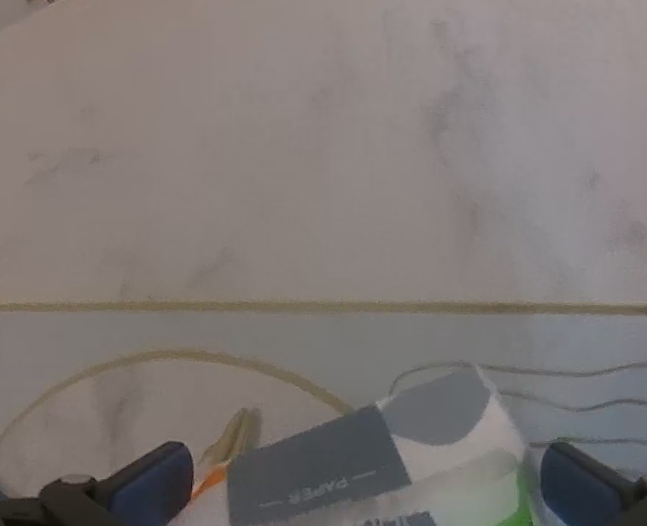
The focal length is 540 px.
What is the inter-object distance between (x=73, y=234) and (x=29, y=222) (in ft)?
0.14

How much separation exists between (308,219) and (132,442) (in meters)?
0.11

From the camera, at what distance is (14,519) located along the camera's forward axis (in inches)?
2.90

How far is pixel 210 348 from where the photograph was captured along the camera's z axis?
206 millimetres

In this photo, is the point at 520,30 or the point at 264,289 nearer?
the point at 264,289

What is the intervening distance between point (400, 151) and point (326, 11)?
0.408 ft

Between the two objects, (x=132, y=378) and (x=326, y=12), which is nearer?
(x=132, y=378)

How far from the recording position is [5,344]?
0.780ft

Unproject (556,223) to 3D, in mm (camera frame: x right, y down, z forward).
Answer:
(89, -17, 196)

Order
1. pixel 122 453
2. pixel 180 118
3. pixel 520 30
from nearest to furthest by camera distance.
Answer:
pixel 122 453
pixel 520 30
pixel 180 118

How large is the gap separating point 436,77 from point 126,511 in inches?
8.90

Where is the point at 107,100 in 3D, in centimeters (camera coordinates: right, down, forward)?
(-13.5, -10.3, 31.1)

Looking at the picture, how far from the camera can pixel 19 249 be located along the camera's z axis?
0.27m

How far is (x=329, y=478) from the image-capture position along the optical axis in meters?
0.11

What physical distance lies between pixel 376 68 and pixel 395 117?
38 millimetres

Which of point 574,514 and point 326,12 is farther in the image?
point 326,12

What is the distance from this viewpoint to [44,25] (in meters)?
0.41

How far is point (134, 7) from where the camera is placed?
14.50 inches

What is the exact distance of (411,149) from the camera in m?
0.23

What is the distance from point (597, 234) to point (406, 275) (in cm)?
7.6

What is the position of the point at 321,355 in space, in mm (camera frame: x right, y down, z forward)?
(-1, 33, 193)

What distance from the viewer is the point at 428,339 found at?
186 millimetres

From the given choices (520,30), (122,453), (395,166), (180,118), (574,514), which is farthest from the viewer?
(180,118)
